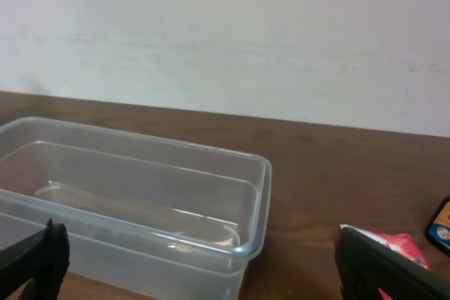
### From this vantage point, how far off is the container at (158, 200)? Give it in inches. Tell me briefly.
I'd say 13.7 inches.

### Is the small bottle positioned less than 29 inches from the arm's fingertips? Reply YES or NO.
YES

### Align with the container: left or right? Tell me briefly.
Pretty sure it's left.

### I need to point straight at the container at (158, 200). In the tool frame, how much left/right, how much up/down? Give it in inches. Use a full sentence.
The gripper should go 2.2 inches to the left and 5.2 inches down.

